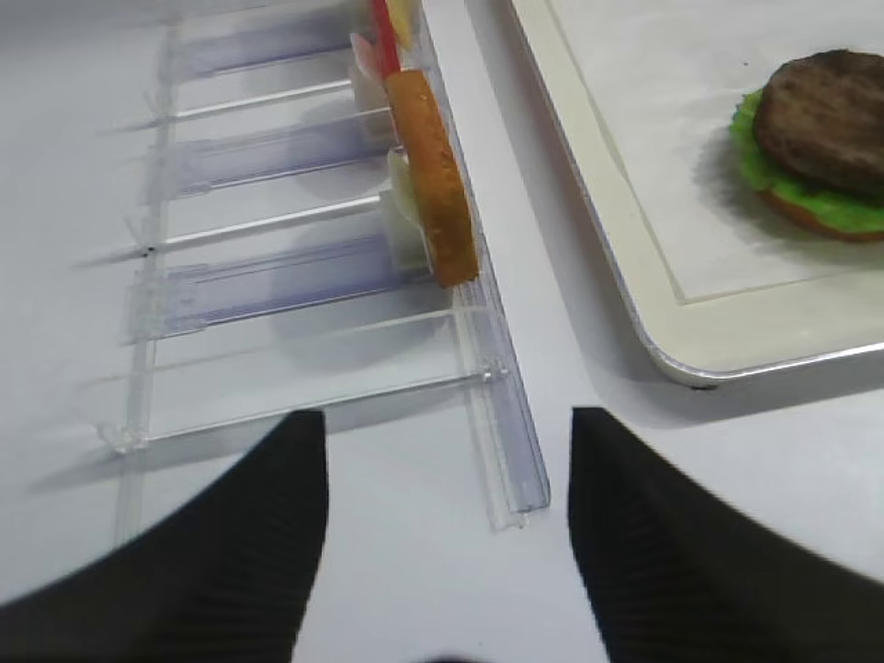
gripper approach offset of the red strip: 30cm
the red strip lateral side vs the fingertips: left
the red strip vert. offset from the gripper axis, wrist cam: up 6cm
